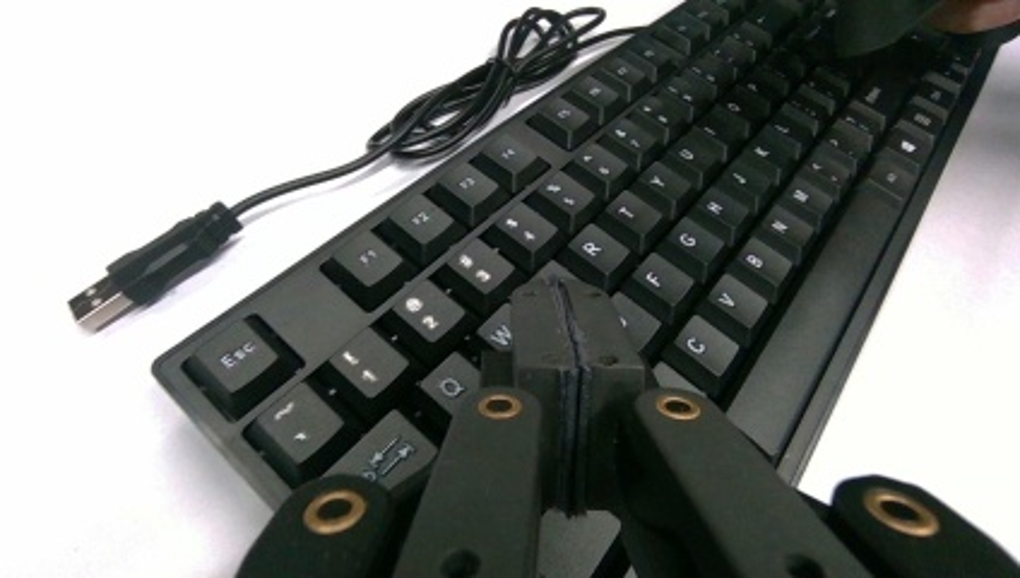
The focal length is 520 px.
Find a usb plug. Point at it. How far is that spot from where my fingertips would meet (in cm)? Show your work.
Where the fingertips would meet: at (554, 323), depth: about 11.4 cm
Usb plug: at (150, 270), depth: about 13.9 cm
Forward = object depth - fingertip depth = 13.9 - 11.4 = 2.5 cm
Right of the fingertips: about -10.6 cm
Down from the fingertips: about -1.2 cm
Total distance = sqrt(forward^2 + right^2 + down^2) = sqrt(2.5^2 + (-10.6)^2 + (-1.2)^2) = 11.0 cm
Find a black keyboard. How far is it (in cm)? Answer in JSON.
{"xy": [710, 179], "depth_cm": 17.6}
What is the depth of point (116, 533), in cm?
11.2
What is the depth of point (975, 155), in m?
0.229
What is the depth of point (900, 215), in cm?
18.2
